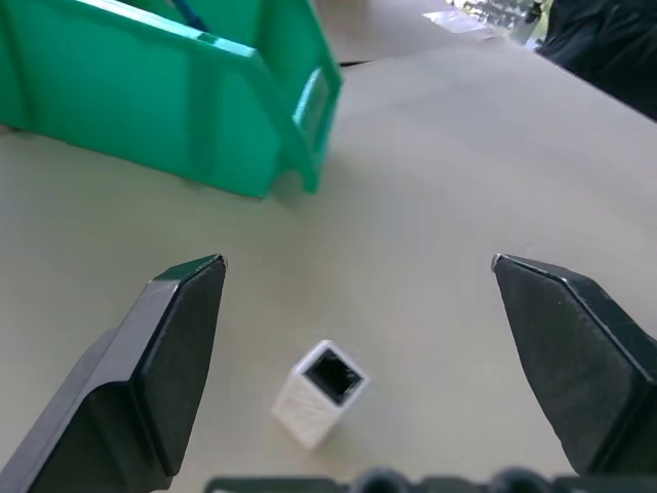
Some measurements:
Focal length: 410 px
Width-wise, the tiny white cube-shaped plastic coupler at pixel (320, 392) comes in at two centimetres.
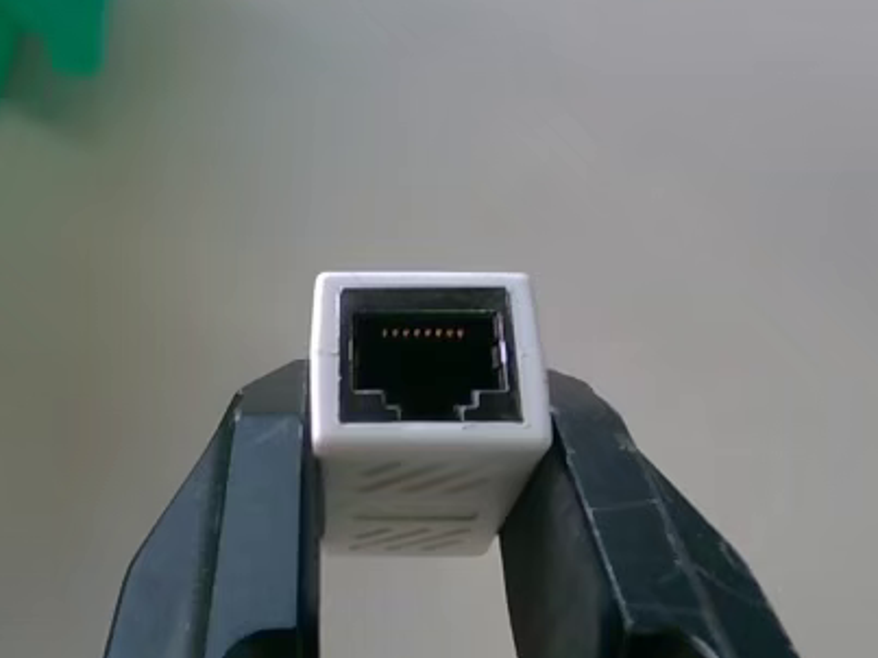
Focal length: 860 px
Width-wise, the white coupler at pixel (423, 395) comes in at two centimetres.
